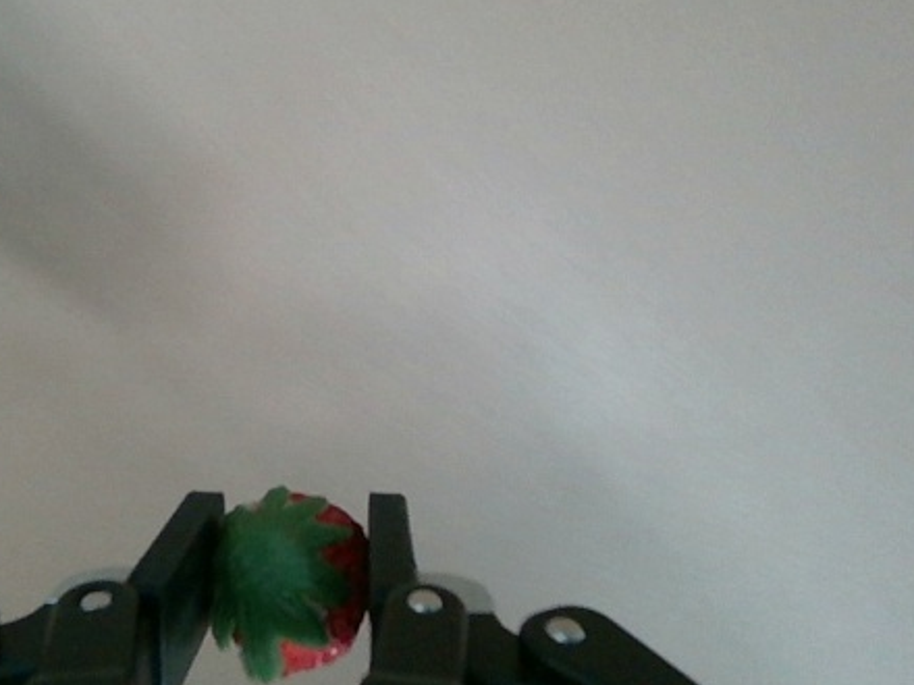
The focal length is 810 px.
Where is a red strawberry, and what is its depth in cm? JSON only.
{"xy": [289, 563], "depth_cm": 13.4}
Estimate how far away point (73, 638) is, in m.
0.105
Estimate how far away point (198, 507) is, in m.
0.152
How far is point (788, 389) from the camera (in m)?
0.301
